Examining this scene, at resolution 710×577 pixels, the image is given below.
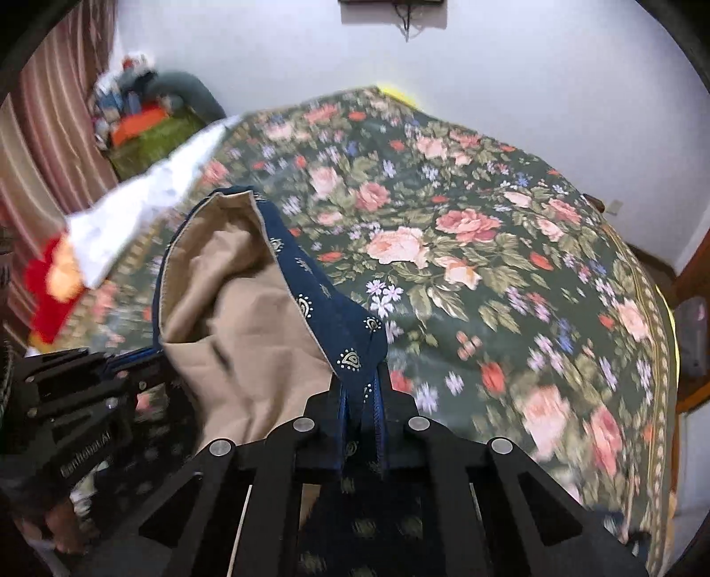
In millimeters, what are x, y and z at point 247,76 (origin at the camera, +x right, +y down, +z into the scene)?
(-549, -1111, 935)

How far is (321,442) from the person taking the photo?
0.073m

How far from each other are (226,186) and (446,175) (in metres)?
0.320

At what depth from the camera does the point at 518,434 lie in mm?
129

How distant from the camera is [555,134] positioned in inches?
32.09

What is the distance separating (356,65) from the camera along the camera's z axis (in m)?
0.851

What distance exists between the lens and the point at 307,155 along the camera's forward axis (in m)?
0.359

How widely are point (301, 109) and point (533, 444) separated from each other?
0.607 metres

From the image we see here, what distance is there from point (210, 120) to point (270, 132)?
46.80 inches

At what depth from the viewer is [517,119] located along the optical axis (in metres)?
0.845

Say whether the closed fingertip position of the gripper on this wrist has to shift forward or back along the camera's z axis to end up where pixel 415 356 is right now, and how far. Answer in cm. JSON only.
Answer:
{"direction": "forward", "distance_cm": 3.0}

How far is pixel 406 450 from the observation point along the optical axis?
2.75 inches

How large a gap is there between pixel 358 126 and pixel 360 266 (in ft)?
1.020

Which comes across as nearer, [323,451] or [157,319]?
[323,451]

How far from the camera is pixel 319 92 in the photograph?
991 mm

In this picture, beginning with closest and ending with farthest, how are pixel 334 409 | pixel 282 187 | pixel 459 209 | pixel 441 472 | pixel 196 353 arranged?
pixel 441 472
pixel 334 409
pixel 196 353
pixel 459 209
pixel 282 187

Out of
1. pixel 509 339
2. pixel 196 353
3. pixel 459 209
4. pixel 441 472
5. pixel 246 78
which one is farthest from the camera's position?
pixel 246 78

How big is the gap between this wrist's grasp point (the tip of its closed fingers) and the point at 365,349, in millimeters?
21

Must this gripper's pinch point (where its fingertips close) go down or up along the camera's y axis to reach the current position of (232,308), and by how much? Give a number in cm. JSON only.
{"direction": "up", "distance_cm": 3.1}

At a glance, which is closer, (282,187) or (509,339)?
(509,339)

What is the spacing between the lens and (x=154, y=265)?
25.8cm

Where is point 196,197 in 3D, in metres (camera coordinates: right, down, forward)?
(-0.244, -0.153, 0.338)

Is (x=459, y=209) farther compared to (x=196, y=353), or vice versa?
(x=459, y=209)

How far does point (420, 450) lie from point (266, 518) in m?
0.047

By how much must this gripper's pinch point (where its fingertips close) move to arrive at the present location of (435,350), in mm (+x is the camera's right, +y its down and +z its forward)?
(46, -5, 29)

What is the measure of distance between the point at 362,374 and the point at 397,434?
0.115ft

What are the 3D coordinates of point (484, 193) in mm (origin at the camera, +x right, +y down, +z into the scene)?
(161, -134, 300)
